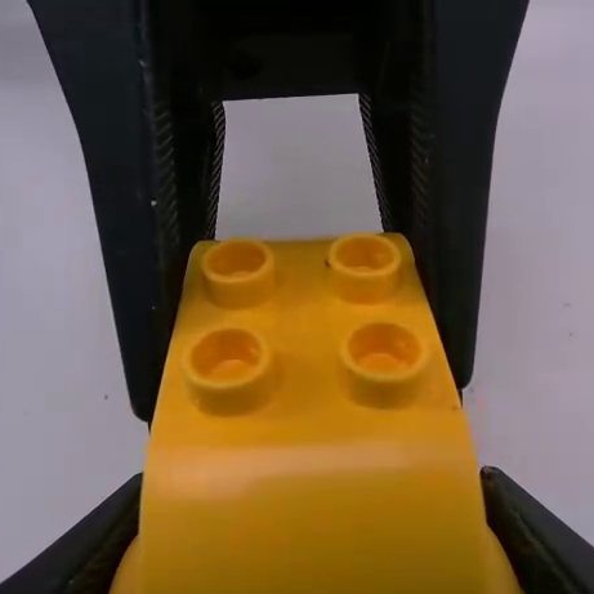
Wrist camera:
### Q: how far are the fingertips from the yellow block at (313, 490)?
4.8cm

